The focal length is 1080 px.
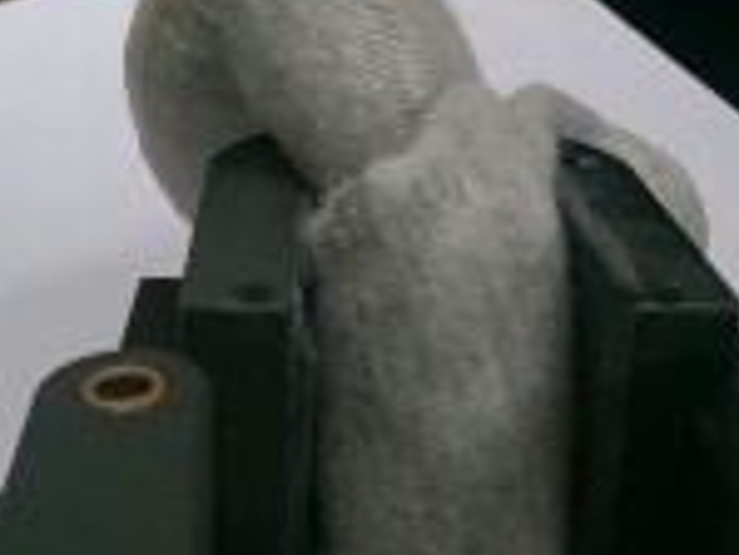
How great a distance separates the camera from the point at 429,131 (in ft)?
0.314

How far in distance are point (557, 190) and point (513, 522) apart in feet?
0.095

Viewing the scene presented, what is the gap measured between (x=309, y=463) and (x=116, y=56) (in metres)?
0.294

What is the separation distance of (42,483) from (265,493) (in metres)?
0.021

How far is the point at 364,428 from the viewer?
0.087 metres

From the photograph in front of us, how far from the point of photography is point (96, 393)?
72 mm

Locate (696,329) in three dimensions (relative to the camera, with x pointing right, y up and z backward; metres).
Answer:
(0.024, -0.004, -0.080)

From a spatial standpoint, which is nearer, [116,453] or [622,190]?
[116,453]

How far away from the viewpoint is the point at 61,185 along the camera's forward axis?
1.024 ft

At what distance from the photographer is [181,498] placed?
6.3 centimetres

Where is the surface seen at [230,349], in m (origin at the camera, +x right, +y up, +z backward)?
(-0.010, -0.005, -0.078)

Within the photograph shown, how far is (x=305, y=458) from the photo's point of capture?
8.5 centimetres

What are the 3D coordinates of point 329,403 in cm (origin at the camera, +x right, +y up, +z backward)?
(-0.3, -1.0, -8.8)

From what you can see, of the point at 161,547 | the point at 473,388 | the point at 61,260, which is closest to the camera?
the point at 161,547

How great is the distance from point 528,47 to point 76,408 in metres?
0.416

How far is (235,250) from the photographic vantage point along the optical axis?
8.6cm

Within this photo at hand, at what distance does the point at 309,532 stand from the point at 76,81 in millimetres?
281

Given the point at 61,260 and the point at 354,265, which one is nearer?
the point at 354,265

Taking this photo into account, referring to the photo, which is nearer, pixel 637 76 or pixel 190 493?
pixel 190 493

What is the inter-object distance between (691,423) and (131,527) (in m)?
0.044

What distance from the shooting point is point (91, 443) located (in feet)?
0.218

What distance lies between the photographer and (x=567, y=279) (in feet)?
0.300

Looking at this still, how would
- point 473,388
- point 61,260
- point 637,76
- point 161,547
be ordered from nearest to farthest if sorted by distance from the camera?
point 161,547 → point 473,388 → point 61,260 → point 637,76
